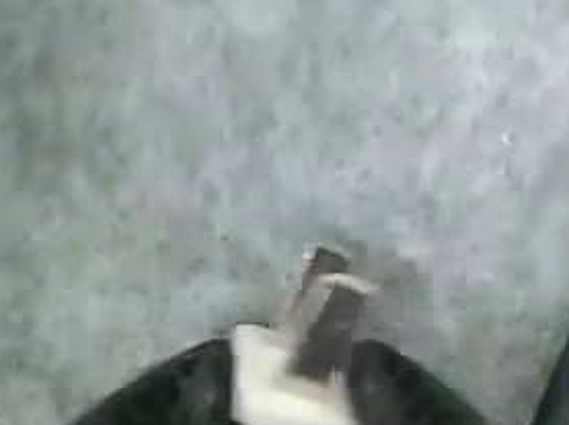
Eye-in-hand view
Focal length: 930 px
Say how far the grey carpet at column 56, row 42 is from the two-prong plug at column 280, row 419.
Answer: 2.2 inches
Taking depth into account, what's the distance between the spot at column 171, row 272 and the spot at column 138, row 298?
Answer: 0.2 inches
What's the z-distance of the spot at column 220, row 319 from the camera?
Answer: 5.1 inches
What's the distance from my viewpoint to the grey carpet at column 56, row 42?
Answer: 4.7 inches
